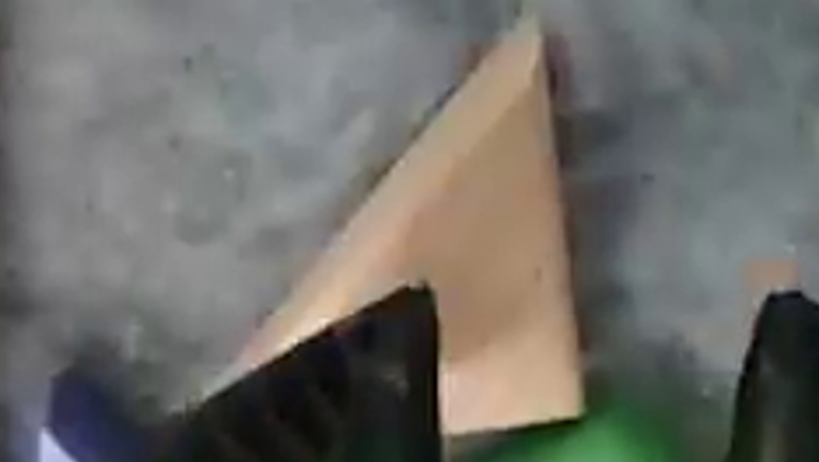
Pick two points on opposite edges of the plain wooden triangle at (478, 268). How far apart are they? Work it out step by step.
True span ~ 2.1 cm
Endpoints: (380, 188), (580, 352)
Apparent span = sqrt((580 - 380)**2 + (352 - 188)**2) = 259 px
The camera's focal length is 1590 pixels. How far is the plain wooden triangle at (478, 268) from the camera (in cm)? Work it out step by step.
Depth = focal length * true span / apparent span = 1590 * 2.1 / 259 = 12.9 cm
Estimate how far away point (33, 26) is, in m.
0.127
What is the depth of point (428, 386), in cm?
11.5
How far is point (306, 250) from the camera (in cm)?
13.3
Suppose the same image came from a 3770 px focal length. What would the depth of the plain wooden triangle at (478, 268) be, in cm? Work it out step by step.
Depth = focal length * true span / apparent span = 3770 * 2.1 / 259 = 30.6 cm
